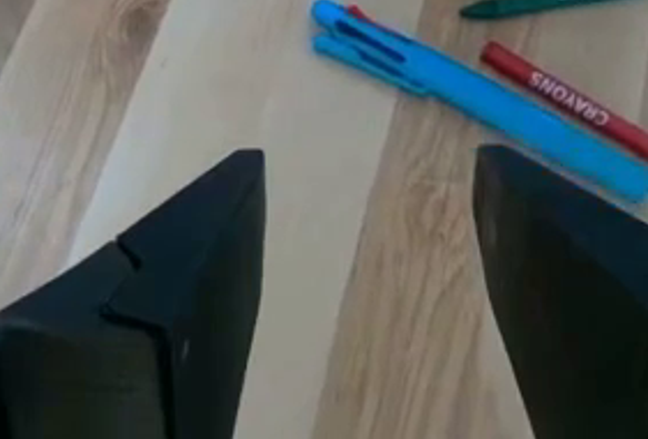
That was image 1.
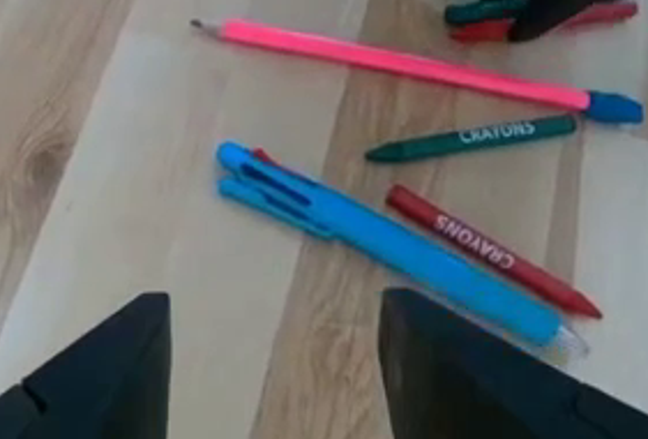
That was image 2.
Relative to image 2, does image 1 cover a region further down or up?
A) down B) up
A)
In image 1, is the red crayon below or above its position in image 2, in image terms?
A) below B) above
B)
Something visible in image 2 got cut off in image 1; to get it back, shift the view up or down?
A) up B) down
A)
